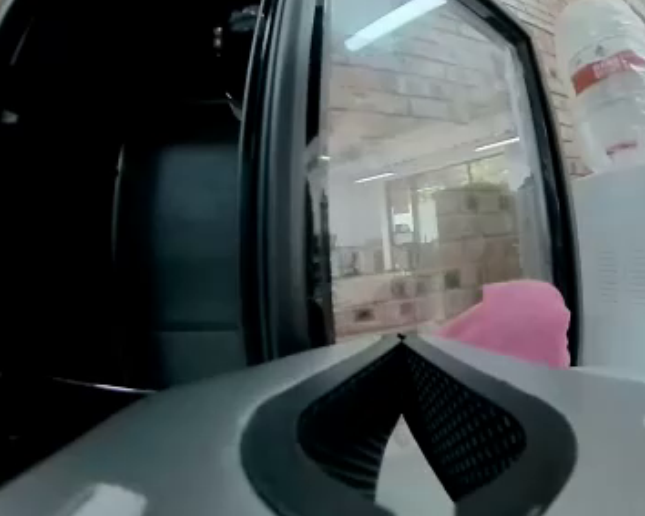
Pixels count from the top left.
1. distance from camera to the surface at (230, 190) (m)?
The camera is 0.483 m from the surface at (230, 190).
2. The bottle at (618, 82): more than 0.2 m from the lens or not?
yes
3. Which is further off, the surface at (562, 163) or the surface at (225, 307)?
The surface at (225, 307) is the more distant one.
4. What is the Euclidean distance between the bottle at (618, 82) and the surface at (631, 261) (m)?
I get 0.398 m.
5. The surface at (217, 137): how much farther than the surface at (527, 165) (m)?
Roughly 0.215 m farther from the camera.
6. What's the depth to the surface at (631, 261) (m)?
Depth: 0.332 m.
7. Could you estimate how far the surface at (456, 22) is from the camera (m)?
Approximately 0.207 m.
